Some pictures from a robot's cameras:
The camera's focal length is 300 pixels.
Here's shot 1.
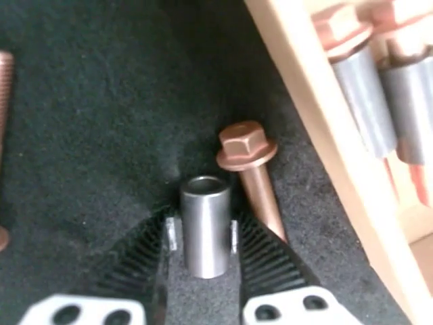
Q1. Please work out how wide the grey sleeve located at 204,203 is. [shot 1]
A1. About 1.7 centimeters.

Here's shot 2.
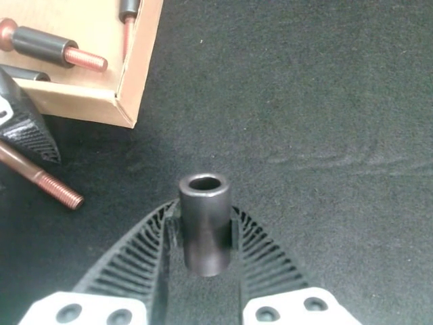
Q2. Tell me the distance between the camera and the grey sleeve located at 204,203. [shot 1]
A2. About 10.4 centimeters.

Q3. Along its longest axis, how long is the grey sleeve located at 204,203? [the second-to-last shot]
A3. About 3.9 centimeters.

